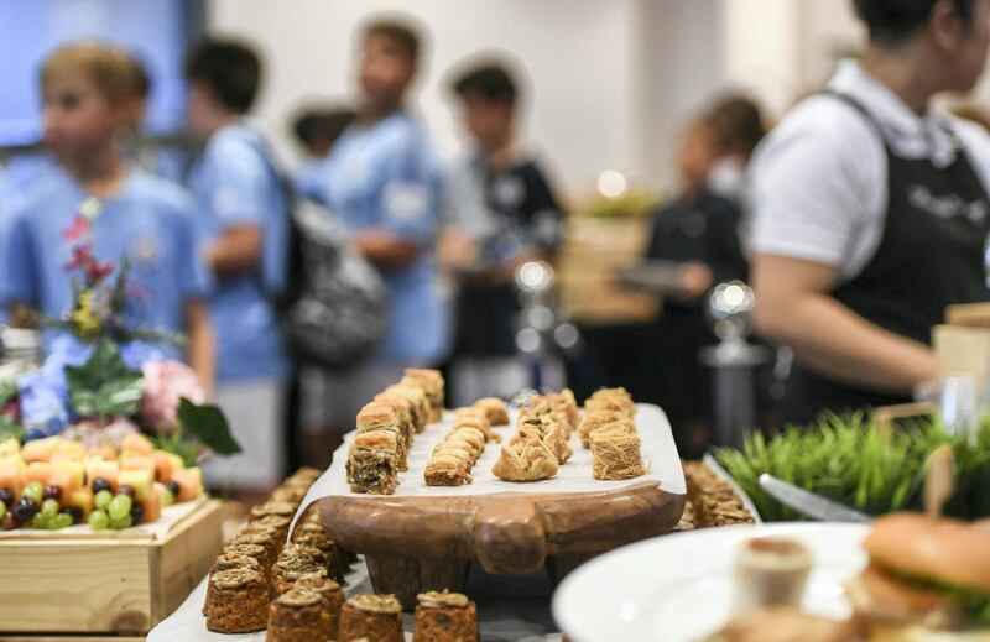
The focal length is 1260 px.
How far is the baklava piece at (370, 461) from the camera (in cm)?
119.4
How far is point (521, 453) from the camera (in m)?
1.22
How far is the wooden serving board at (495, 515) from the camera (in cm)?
113.6
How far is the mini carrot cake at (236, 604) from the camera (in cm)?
123.1
